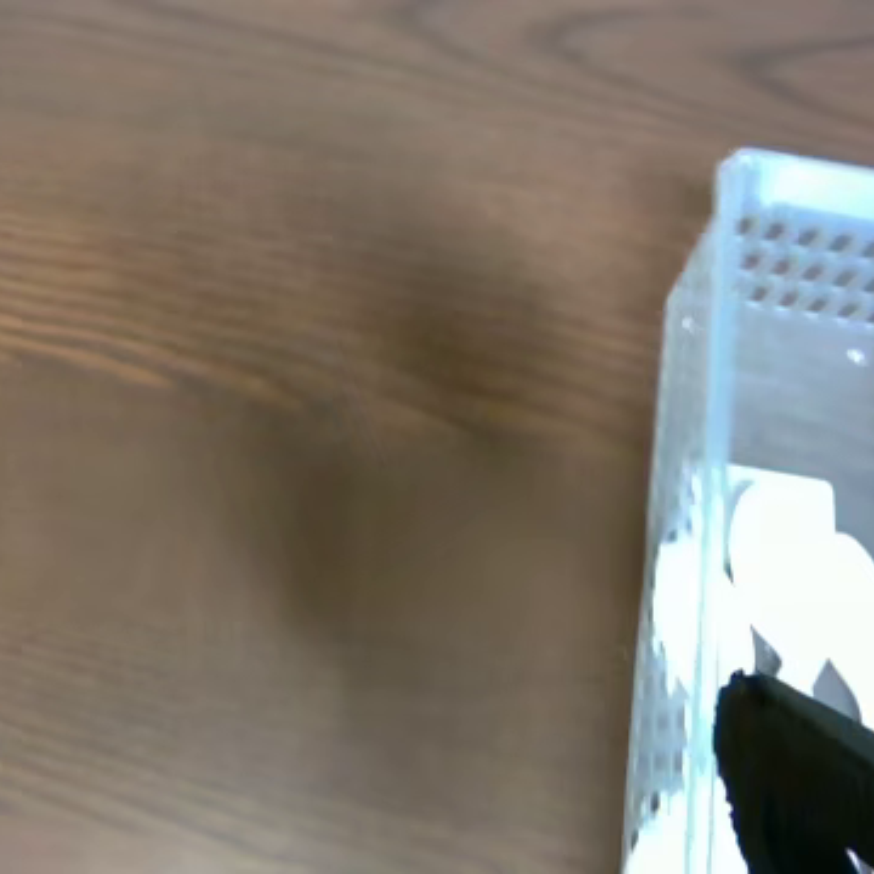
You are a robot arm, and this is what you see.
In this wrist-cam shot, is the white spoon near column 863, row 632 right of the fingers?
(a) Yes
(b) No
(a) Yes
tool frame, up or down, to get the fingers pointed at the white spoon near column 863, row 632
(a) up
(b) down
(b) down
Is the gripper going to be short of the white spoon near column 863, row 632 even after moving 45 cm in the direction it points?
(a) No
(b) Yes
(a) No
